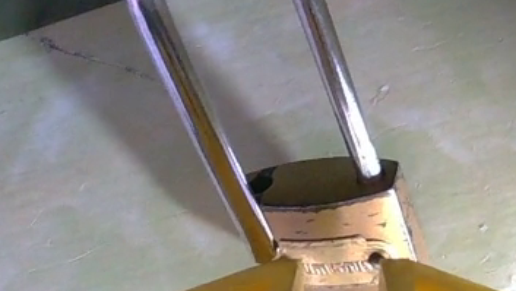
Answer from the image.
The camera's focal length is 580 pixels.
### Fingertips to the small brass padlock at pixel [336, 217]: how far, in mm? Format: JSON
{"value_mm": 6}

